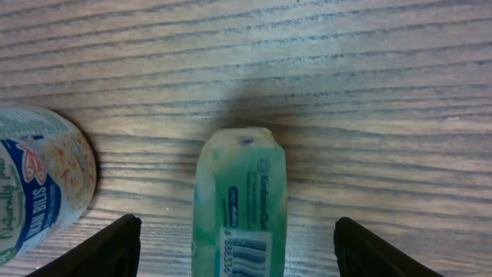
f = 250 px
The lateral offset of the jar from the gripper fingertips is 8 cm to the left.
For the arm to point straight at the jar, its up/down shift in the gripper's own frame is 2 cm up.
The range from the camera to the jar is 10 cm.
